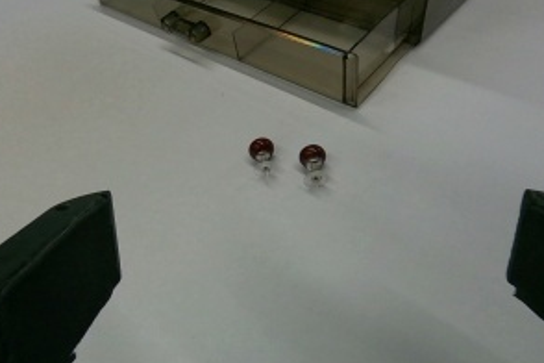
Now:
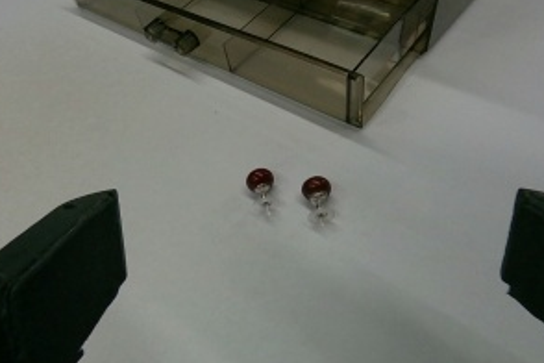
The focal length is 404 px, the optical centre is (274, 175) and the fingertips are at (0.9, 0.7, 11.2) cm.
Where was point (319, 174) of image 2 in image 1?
[315, 143]
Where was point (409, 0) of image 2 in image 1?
out of view
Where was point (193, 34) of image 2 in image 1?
[205, 24]
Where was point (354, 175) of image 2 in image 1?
[348, 147]
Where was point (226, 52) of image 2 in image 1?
[235, 42]
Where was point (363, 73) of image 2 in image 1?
[358, 54]
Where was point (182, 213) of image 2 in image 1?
[188, 178]
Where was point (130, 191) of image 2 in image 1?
[141, 162]
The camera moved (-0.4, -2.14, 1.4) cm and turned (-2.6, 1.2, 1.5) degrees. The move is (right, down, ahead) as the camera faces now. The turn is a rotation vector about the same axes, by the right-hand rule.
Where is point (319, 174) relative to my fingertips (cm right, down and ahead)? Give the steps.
Match in image 1: (315, 143)
Lens distortion: small
With the camera's turn undone = (315, 143) rotated by (2.6, -1.2, -1.5) degrees = (306, 124)
Disparity in y = 124 - 174 = -50 px
Pixels from centre = 124 - 175 = -51 px
Depth = (focal length × move down - pixels from centre × move ahead) / disparity = (404 × (-2.14) - (-51) × 1.4) / (-50) = (-864.56 - (-71.4)) / (-50) = -793.16 / (-50) = 15.9 cm
Right of the camera = (x - centre x) × depth / focal length = (319 - 274) × 15.9 / 404 = 1.8 cm
Down from the camera = (y - centre y) × depth / focal length = (174 - 175) × 15.9 / 404 = 0.0 cm
Offset = (right, down, depth) - fingertips = (1.8, 0.0, 15.9) - (0.9, 0.7, 11.2) = (0.9, -0.7, 4.7) cm
Would the fingertips close on that exact spot? no
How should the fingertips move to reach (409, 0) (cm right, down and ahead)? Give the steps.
Match in image 1: out of view, so can't triangulate
Estimated depth ≈ 19.2 cm
Right of the camera = (x - centre x) × depth / focal length = (409 - 274) × 19.2 / 404 = 6.4 cm
Down from the camera = (y - centre y) × depth / focal length = (0 - 175) × 19.2 / 404 = -8.3 cm
Offset = (right, down, depth) - fingertips = (6.4, -8.3, 19.2) - (0.9, 0.7, 11.2) = (5.5, -9.0, 8.0) cm
Would the fingertips close on that exact spot? no
